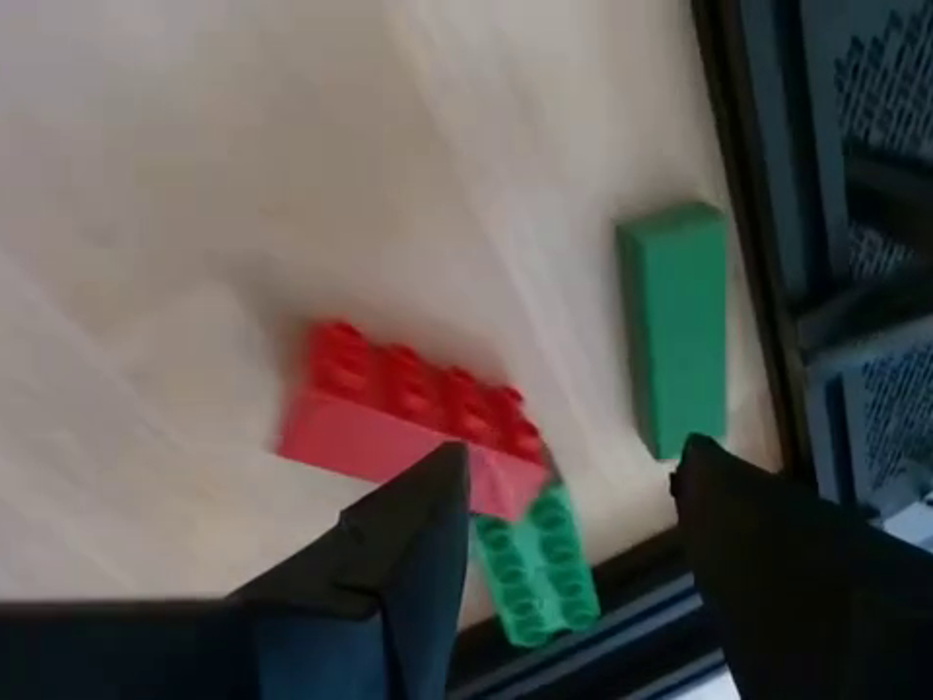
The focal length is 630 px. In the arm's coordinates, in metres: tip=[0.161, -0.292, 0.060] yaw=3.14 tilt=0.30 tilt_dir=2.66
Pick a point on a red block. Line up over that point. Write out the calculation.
Red block: pixel (403, 407)
Spot straight below the gripper: (485, 311)
Gap right in the image ≈ -0.025 m
Gap up in the image ≈ -0.009 m
Image right, in the arm's axes = (cos(yaw), sin(yaw)) = (cos(3.14), sin(3.14)) = (-1.000, 0.002)
Image up, in the arm's axes = (-sin(yaw), cos(yaw)) = (-0.002, -1.000)
Move = gap right × image right + gap up × image up = -0.025 × (-1.000, 0.002) + (-0.009) × (-0.002, -1.000) = (0.025, 0.009) m
Target = tip + move = (0.161, -0.292) + (0.025, 0.009) = (0.186, -0.283) m
Distance to move = √(0.025² + 0.009²) = 0.027 m
Lined up already (within 0.02 m)? 0.027 ≥ 0.02, so no
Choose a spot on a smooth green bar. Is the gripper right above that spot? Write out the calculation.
Smooth green bar: pixel (677, 325)
Spot straight below the gripper: (485, 311)
Gap right in the image ≈ 0.049 m
Gap up in the image ≈ -0.005 m
Image right, in the arm's axes = (cos(yaw), sin(yaw)) = (cos(3.14), sin(3.14)) = (-1.000, 0.002)
Image up, in the arm's axes = (-sin(yaw), cos(yaw)) = (-0.002, -1.000)
Move = gap right × image right + gap up × image up = 0.049 × (-1.000, 0.002) + (-0.005) × (-0.002, -1.000) = (-0.049, 0.005) m
Target = tip + move = (0.161, -0.292) + (-0.049, 0.005) = (0.112, -0.287) m
Distance to move = √((-0.049)² + 0.005²) = 0.049 m
Lined up (within 0.02 m)? 0.049 ≥ 0.02, so no
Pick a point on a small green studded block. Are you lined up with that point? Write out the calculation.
Small green studded block: pixel (537, 560)
Spot straight below the gripper: (485, 311)
Gap right in the image ≈ 0.011 m
Gap up in the image ≈ -0.078 m
Image right, in the arm's axes = (cos(yaw), sin(yaw)) = (cos(3.14), sin(3.14)) = (-1.000, 0.002)
Image up, in the arm's axes = (-sin(yaw), cos(yaw)) = (-0.002, -1.000)
Move = gap right × image right + gap up × image up = 0.011 × (-1.000, 0.002) + (-0.078) × (-0.002, -1.000) = (-0.011, 0.078) m
Target = tip + move = (0.161, -0.292) + (-0.011, 0.078) = (0.150, -0.214) m
Distance to move = √((-0.011)² + 0.078²) = 0.079 m
Lined up (within 0.02 m)? 0.079 ≥ 0.02, so no
